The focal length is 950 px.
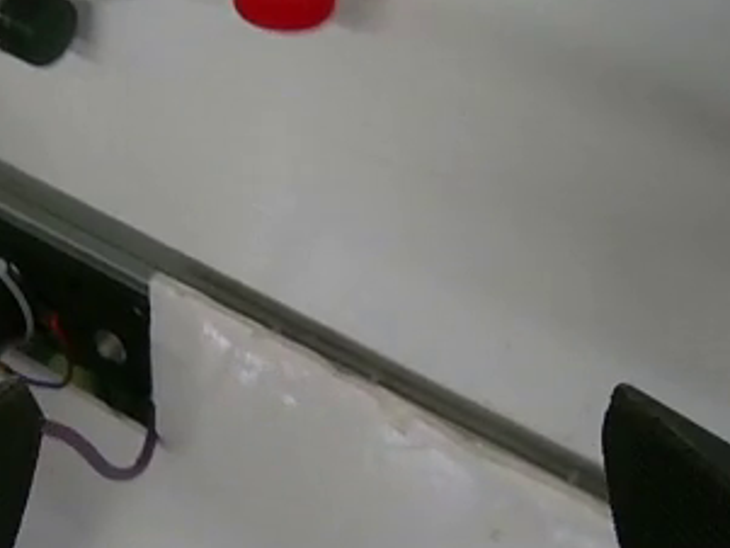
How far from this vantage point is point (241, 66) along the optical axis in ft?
1.17

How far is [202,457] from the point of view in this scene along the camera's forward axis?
1.709ft

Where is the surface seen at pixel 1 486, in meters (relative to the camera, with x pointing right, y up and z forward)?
(-0.051, -0.030, 0.132)

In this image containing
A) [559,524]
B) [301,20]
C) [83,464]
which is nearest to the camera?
[301,20]

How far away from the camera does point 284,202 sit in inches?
15.19

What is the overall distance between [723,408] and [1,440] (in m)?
0.27

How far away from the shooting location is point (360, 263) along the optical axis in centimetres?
38.3

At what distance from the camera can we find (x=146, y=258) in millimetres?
455

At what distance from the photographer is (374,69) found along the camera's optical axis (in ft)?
1.07

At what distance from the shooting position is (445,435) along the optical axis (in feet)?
1.34

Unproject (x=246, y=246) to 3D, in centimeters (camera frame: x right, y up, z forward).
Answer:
(-5.2, 1.2, 41.2)

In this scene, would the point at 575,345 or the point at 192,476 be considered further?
the point at 192,476

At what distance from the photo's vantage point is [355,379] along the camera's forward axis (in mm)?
419

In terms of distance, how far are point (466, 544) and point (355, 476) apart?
0.202 ft

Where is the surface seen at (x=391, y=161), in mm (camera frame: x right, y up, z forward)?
(10, 41, 346)

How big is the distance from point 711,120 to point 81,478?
0.48 metres

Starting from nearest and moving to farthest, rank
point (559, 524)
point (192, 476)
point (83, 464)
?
1. point (559, 524)
2. point (192, 476)
3. point (83, 464)

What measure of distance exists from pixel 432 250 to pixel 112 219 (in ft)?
0.57

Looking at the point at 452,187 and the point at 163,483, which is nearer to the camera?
the point at 452,187

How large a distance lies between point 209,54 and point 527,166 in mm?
130

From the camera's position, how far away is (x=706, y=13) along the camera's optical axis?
262 mm

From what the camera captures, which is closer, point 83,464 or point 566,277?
point 566,277

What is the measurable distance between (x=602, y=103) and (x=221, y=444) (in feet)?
0.98
